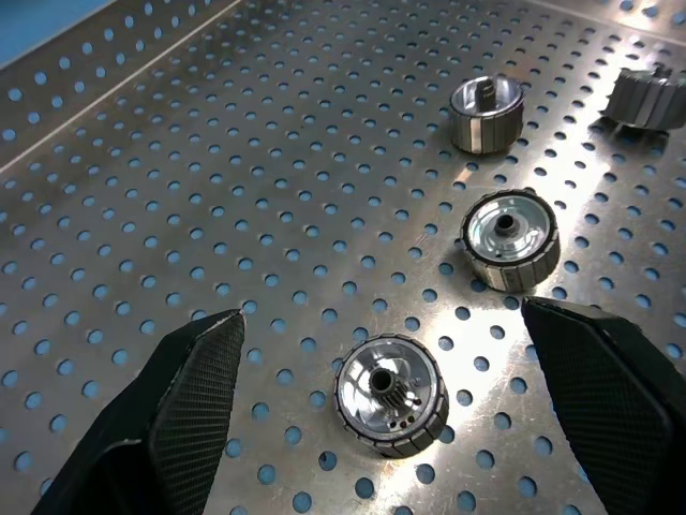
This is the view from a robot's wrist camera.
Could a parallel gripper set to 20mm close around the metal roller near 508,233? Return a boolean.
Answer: false
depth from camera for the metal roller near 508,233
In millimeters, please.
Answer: I'd estimate 174mm.
